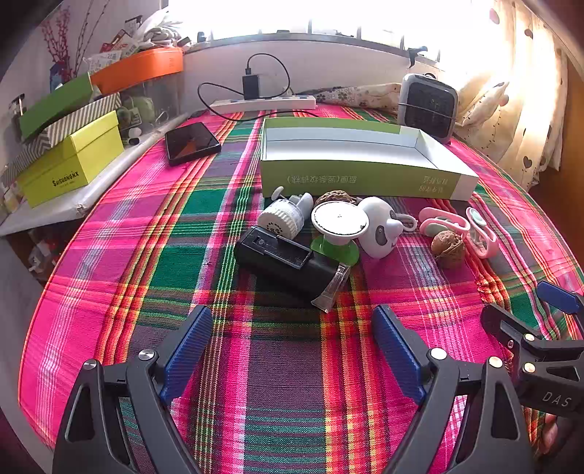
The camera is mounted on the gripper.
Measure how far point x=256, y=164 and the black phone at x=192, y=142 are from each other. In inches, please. 5
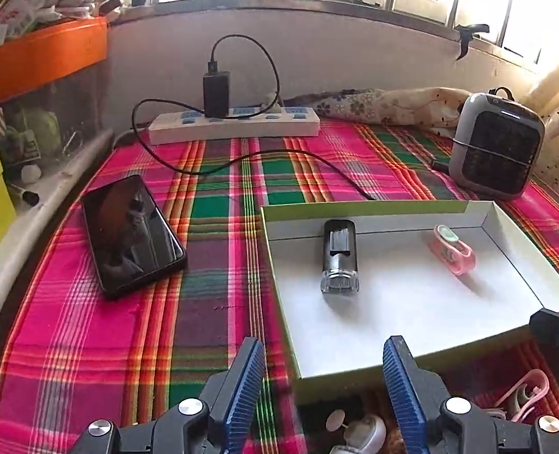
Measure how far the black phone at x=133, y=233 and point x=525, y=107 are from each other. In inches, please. 18
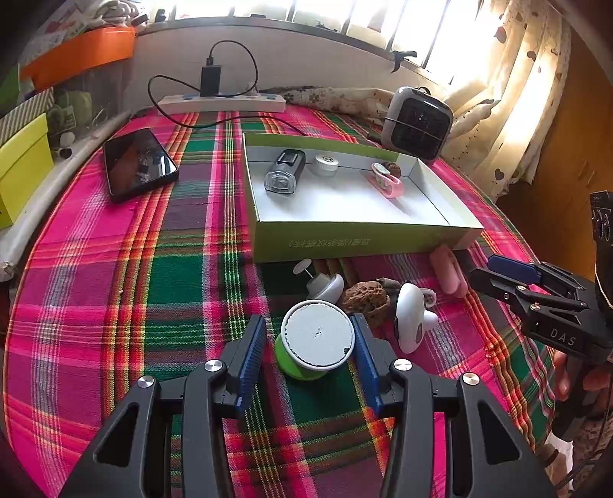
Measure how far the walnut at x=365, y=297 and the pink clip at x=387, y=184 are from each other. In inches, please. 7
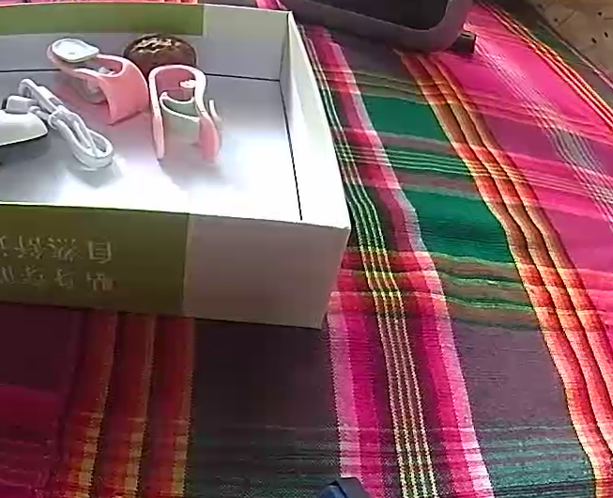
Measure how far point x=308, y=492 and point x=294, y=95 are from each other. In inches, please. 6
